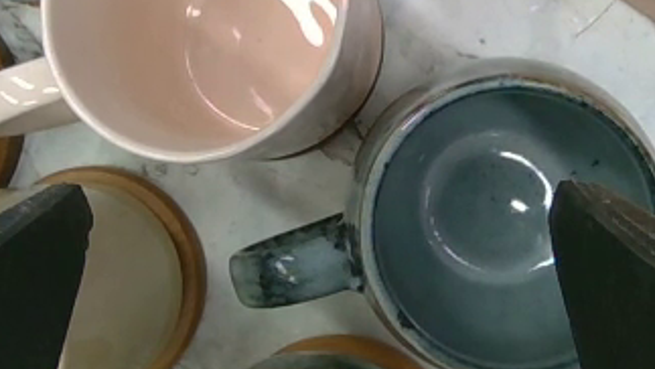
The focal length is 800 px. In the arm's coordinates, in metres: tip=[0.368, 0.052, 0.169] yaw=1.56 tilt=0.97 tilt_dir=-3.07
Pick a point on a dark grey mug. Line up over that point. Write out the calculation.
Dark grey mug: at (439, 236)
Going straight down, the gripper lands at: (354, 188)
Error right in the picture ≈ 0.021 m
Error up in the picture ≈ -0.019 m
Picture right, in the arm's axes = (cos(yaw), sin(yaw)) = (cos(1.56), sin(1.56)) = (0.011, 1.000)
Picture up, in the arm's axes = (-sin(yaw), cos(yaw)) = (-1.000, 0.011)
Move = error right × picture right + error up × picture up = 0.021 × (0.011, 1.000) + (-0.019) × (-1.000, 0.011) = (0.019, 0.021) m
New position = tip + move = (0.368, 0.052) + (0.019, 0.021) = (0.387, 0.073) m
Distance to move = √(0.019² + 0.021²) = 0.028 m
Lined up before the move (within 0.02 m)? 0.028 ≥ 0.02, so no
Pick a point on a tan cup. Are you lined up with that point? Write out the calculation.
Tan cup: at (136, 313)
Going straight down, the gripper lands at: (354, 188)
Error right in the picture ≈ -0.076 m
Error up in the picture ≈ -0.041 m
Picture right, in the arm's axes = (cos(yaw), sin(yaw)) = (cos(1.56), sin(1.56)) = (0.011, 1.000)
Picture up, in the arm's axes = (-sin(yaw), cos(yaw)) = (-1.000, 0.011)
Move = error right × picture right + error up × picture up = -0.076 × (0.011, 1.000) + (-0.041) × (-1.000, 0.011) = (0.040, -0.076) m
New position = tip + move = (0.368, 0.052) + (0.040, -0.076) = (0.408, -0.024) m
Distance to move = √(0.040² + (-0.076)²) = 0.086 m
Lined up (within 0.02 m)? 0.086 ≥ 0.02, so no
